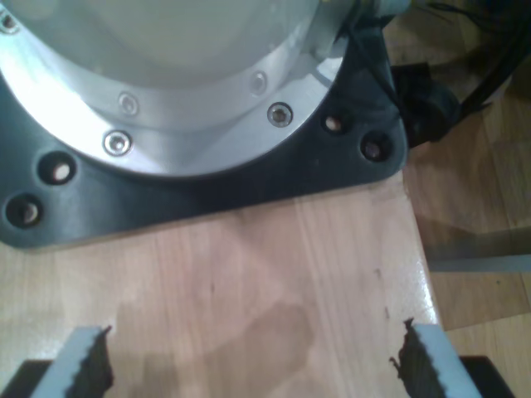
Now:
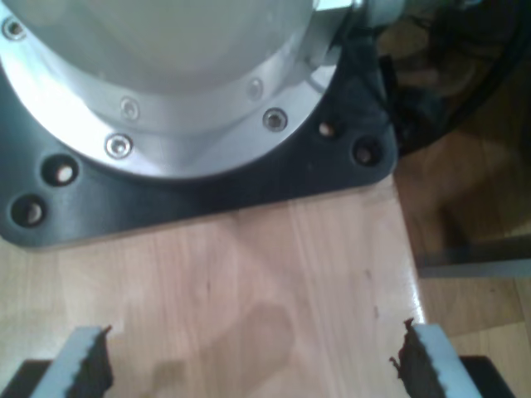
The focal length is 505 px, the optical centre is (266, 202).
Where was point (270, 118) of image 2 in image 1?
[274, 113]
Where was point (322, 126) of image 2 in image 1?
[328, 120]
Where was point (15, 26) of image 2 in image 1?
[8, 19]
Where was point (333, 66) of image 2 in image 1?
[339, 58]
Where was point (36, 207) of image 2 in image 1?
[32, 207]
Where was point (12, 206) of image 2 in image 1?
[7, 206]
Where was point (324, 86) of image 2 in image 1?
[331, 79]
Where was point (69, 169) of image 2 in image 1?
[66, 167]
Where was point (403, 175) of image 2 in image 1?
[411, 166]
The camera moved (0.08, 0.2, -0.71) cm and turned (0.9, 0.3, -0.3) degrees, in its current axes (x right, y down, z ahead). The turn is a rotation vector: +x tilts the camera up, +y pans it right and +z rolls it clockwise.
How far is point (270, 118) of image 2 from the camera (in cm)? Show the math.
In image 1: (274, 113)
Lens distortion: small
Corrected for the turn = (274, 113) rotated by (-0.9, -0.3, 0.3) degrees = (272, 121)
Shift in y = 121 − 118 = 3 px, too small to triangulate
Estimated depth ≈ 17.6 cm
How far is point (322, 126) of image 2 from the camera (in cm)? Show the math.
In image 1: (328, 120)
Lens distortion: small
Corrected for the turn = (328, 120) rotated by (-0.9, -0.3, 0.3) degrees = (326, 128)
Shift in x = 326 − 322 = 4 px, too small to triangulate
Estimated depth ≈ 19.0 cm
